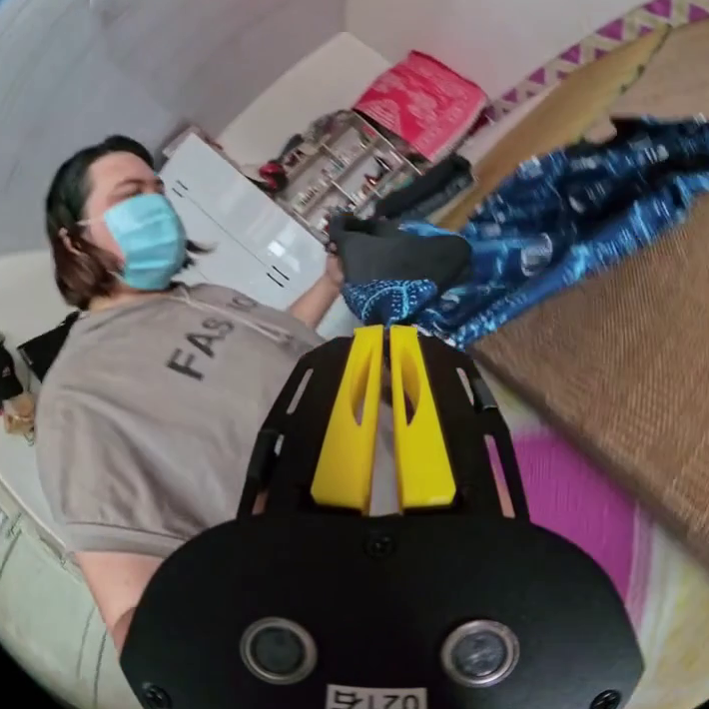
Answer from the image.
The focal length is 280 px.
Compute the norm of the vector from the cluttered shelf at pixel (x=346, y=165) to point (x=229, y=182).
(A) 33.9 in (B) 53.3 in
B

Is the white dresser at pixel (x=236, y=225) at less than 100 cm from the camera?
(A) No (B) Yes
A

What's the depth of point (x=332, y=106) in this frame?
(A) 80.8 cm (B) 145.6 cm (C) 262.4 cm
C

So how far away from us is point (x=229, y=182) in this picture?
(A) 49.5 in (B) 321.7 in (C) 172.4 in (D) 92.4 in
D

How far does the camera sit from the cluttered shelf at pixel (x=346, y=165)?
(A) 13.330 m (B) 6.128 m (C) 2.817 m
C

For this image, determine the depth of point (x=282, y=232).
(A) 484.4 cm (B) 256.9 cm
B

